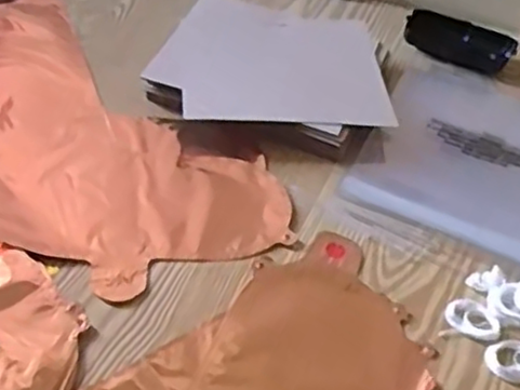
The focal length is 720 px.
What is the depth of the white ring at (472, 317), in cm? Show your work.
Edge pixels: (445, 308), (501, 333)
Physical size: about 4.4 cm
Size in the image = sqrt((501 - 445)^2 + (333 - 308)^2) = 61 px
Depth = focal length * physical size / size in the image = 720 * 4.4 / 61 = 51.9 cm
